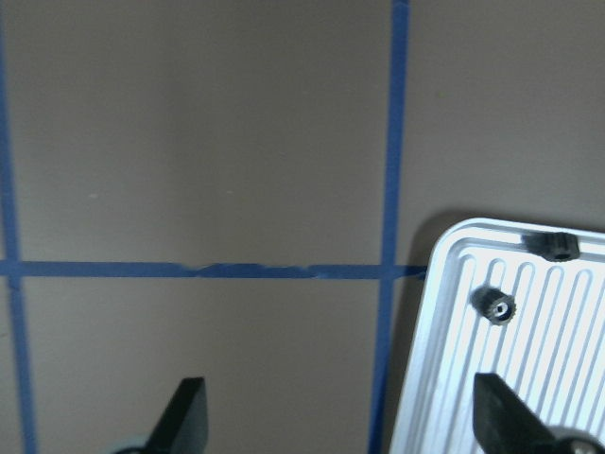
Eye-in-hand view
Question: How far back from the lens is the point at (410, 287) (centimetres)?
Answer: 29.2

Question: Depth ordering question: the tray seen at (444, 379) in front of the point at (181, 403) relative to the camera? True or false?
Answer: false

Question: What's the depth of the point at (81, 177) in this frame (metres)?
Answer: 0.271

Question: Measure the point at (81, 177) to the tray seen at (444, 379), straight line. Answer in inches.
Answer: 10.7

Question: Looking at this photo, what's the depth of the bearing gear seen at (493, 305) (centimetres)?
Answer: 28.2

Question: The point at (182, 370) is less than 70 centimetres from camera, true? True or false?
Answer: true

